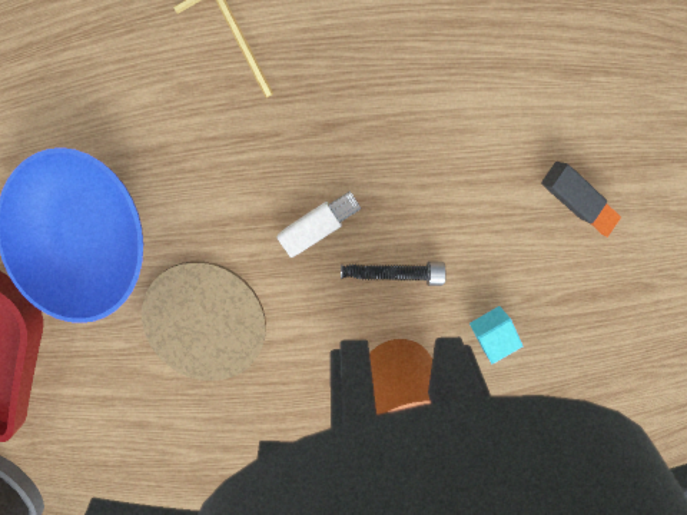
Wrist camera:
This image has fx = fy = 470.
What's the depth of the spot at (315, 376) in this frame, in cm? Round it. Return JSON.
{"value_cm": 31}
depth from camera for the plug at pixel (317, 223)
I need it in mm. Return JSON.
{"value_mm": 270}
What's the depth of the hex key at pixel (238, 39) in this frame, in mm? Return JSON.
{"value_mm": 247}
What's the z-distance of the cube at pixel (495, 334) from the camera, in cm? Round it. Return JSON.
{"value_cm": 28}
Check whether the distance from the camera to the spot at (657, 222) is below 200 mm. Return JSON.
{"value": false}
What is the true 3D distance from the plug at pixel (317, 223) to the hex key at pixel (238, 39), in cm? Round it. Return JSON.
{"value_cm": 12}
